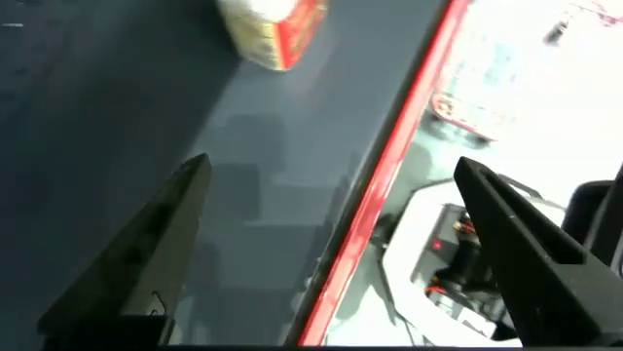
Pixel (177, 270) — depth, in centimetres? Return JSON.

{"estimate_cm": 9.5}

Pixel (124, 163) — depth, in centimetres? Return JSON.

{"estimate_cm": 27.2}

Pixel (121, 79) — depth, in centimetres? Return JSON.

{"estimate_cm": 28.3}

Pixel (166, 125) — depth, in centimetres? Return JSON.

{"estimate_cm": 27.2}

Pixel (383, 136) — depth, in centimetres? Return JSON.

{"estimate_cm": 26.2}

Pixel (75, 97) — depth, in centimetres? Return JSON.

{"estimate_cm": 28.2}

